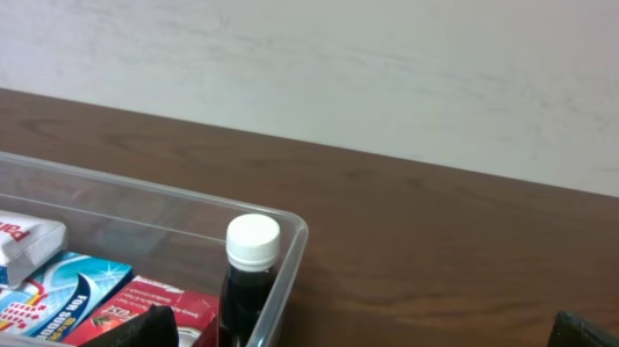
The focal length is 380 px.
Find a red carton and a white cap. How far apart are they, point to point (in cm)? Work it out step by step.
Red carton: pixel (194, 305), depth ≈ 24.8 cm
White cap: pixel (253, 231), depth ≈ 20.7 cm
Offset in the image plane ≈ 7.3 cm
Depth offset = 24.8 − 20.7 = 4.1 cm
Total distance = √(offset in the image plane² + depth offset²) = √(7.3² + 4.1²) = 8.4 cm
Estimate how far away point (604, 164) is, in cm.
62.6
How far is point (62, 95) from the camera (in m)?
0.581
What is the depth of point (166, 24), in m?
0.526
